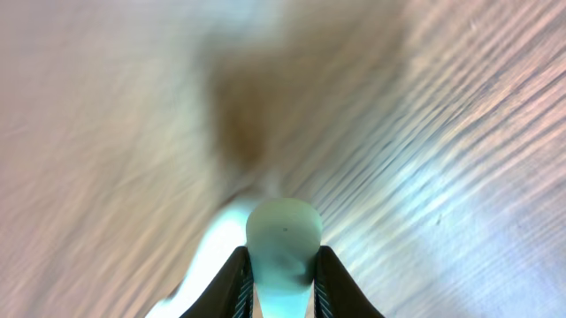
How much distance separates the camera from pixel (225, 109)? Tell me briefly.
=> 0.146 meters, roughly.
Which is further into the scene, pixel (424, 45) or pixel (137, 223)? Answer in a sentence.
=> The farther one is pixel (137, 223).
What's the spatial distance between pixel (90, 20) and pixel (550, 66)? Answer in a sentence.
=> My estimate is 0.218 meters.
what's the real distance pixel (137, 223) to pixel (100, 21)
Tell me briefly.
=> Just about 0.111 meters.
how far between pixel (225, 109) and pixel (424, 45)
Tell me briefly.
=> approx 0.100 meters
